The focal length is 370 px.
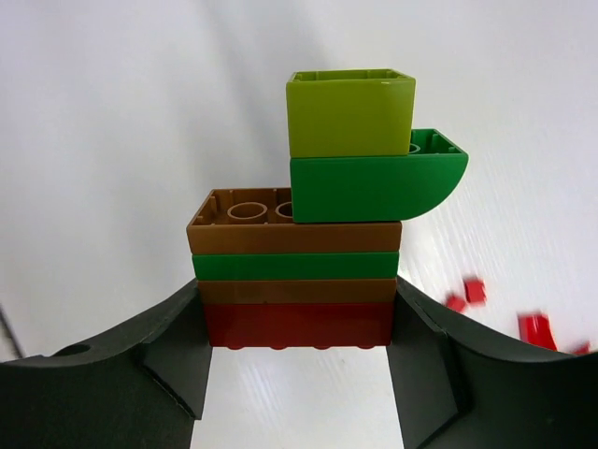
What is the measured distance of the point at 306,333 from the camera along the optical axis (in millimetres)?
124

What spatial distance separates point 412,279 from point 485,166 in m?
0.090

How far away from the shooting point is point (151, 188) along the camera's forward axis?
26.2cm

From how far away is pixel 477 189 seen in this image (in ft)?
0.803

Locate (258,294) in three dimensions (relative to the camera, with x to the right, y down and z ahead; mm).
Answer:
(-15, 21, 117)

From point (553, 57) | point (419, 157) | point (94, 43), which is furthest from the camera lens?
point (94, 43)

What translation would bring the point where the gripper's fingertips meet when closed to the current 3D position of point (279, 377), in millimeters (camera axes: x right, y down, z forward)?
(-16, 88, 123)

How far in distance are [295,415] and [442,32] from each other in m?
0.286

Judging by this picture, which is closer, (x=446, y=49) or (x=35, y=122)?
(x=446, y=49)

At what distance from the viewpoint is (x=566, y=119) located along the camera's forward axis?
23.5 centimetres

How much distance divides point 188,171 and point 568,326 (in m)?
0.285

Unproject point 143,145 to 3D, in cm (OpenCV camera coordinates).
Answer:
(-11.5, -5.9, 25.8)

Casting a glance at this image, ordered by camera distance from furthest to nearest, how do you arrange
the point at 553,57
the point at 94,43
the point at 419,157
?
the point at 94,43, the point at 553,57, the point at 419,157

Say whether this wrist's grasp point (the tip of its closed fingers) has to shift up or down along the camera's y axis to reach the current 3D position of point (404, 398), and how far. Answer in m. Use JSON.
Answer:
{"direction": "down", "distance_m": 0.031}

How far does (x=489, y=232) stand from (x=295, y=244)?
0.618 feet

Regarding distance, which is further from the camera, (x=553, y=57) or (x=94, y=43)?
(x=94, y=43)

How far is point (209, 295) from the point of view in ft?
0.389

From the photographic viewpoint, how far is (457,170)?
9.7 centimetres

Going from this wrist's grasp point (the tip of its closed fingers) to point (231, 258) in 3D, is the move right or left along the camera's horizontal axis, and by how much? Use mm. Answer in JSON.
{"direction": "left", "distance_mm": 20}

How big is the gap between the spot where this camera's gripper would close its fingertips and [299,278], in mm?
36

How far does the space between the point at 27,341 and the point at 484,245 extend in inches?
13.72

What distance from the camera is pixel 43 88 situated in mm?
259

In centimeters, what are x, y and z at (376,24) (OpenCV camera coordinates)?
(4.6, -13.3, 23.7)

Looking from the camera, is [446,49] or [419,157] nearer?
[419,157]

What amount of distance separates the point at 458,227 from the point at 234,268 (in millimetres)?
185

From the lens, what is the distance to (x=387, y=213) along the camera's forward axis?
10.3 centimetres

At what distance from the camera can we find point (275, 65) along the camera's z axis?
0.245 metres
